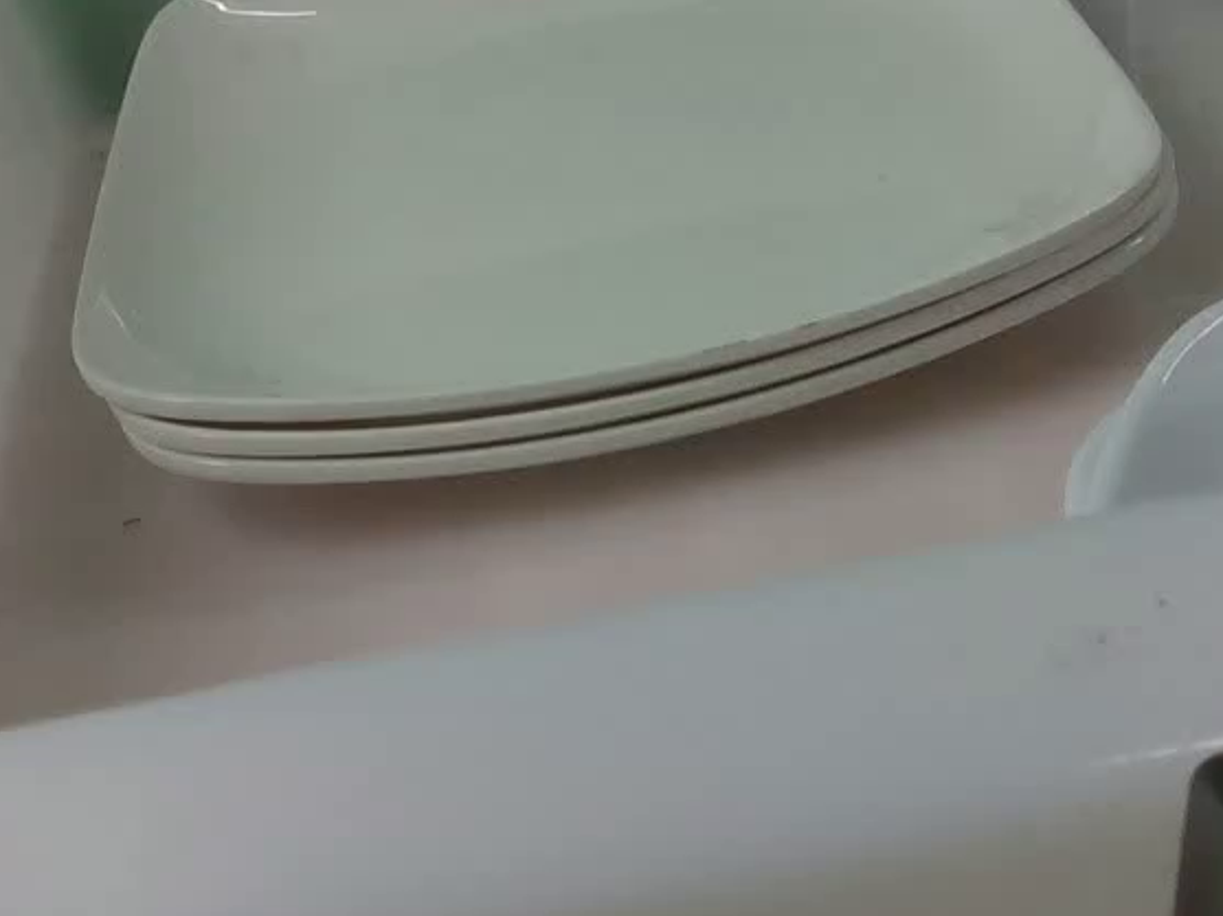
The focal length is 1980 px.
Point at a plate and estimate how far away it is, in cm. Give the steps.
Location: (593, 157)
Edge pixels: (86, 256), (1096, 43)
Span in the image = √((1096 - 86)² + (256 - 43)²) = 1032 px
Real span ≈ 22.5 cm
Depth = focal length · real span / span in the image = 1980 · 22.5 / 1032 = 43.2 cm
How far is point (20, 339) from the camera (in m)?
0.492
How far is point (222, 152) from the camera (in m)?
0.494
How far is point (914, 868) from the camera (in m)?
0.127
